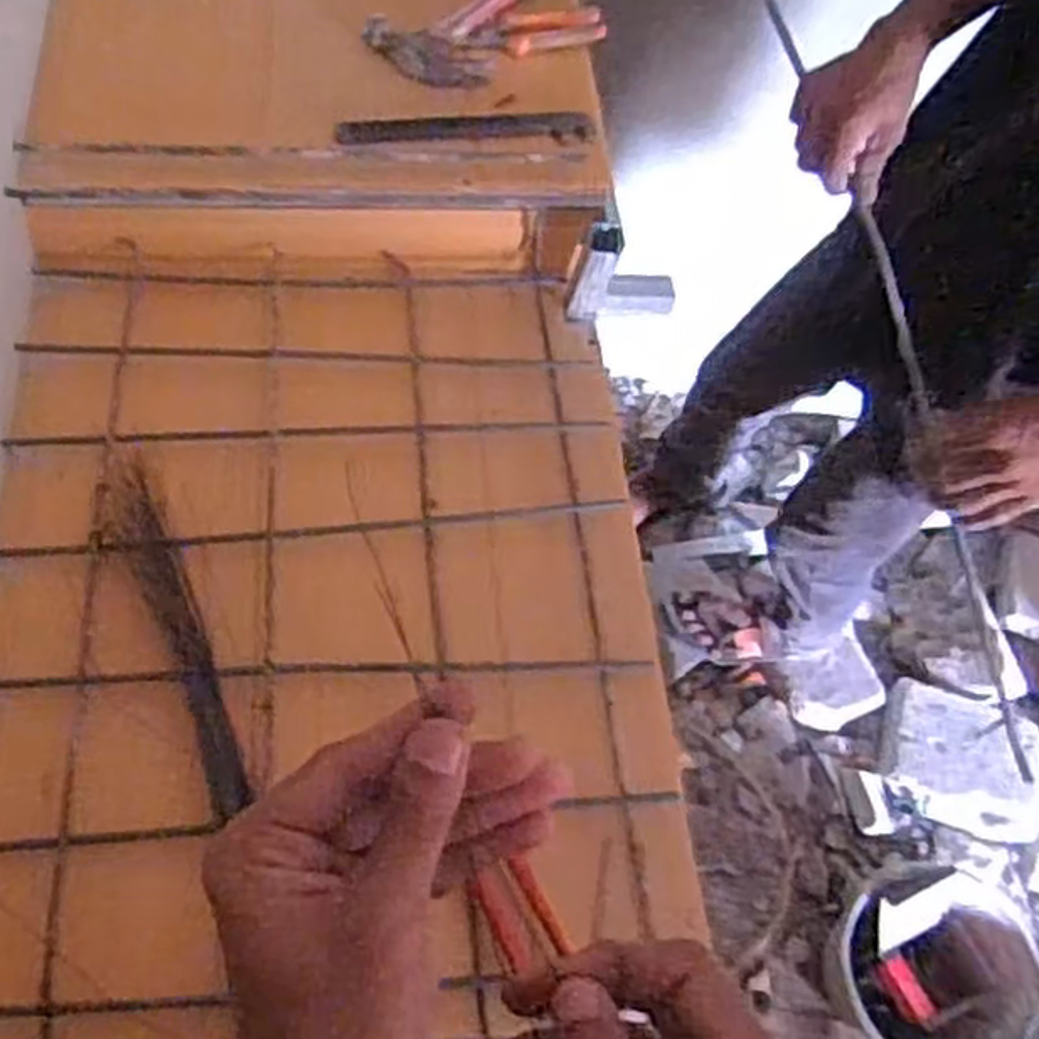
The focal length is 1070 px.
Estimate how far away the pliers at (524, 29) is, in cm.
109.1
